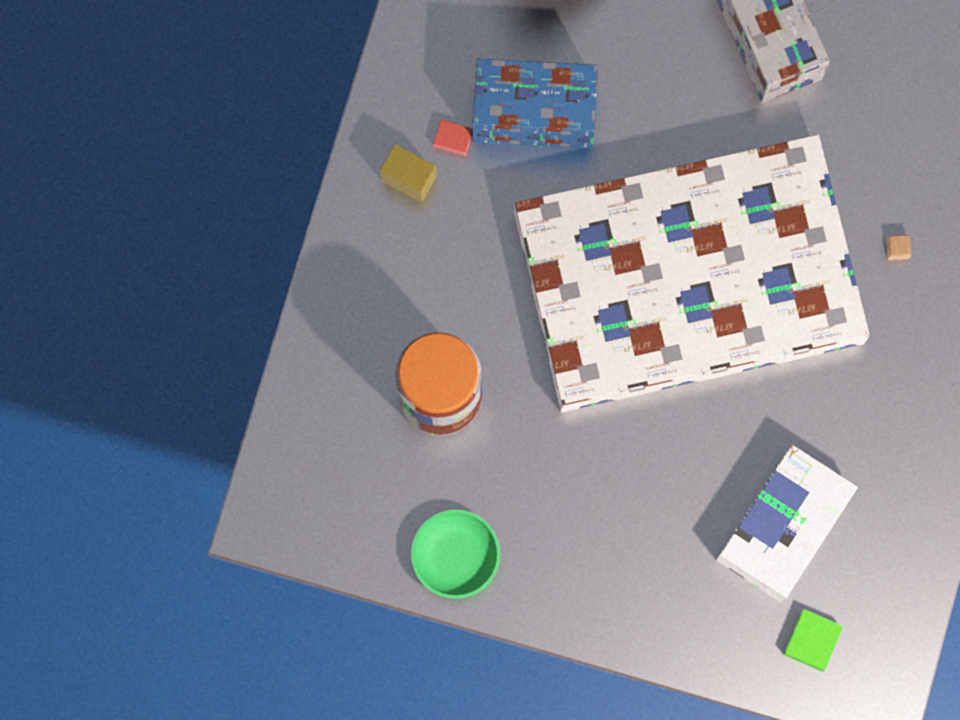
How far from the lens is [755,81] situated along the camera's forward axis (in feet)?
9.89

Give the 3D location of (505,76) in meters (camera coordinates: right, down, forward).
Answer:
(0.026, -0.284, 2.954)

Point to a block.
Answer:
[813, 640]

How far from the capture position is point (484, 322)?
2994 mm

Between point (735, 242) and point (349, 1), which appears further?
point (349, 1)

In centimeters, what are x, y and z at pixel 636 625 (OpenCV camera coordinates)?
(15.6, 26.5, 294.3)

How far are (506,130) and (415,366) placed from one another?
283mm

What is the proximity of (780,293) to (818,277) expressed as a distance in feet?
0.14

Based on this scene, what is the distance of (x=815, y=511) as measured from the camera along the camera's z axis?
2901 mm

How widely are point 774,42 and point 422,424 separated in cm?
52.2

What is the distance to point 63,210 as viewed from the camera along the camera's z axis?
3.66 m

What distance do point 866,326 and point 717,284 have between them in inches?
6.05

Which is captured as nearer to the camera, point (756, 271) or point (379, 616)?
point (756, 271)

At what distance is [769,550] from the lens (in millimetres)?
2895

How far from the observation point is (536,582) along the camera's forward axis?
2951 millimetres

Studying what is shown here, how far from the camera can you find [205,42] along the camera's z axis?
369.5 cm

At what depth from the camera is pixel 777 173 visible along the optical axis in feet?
9.72
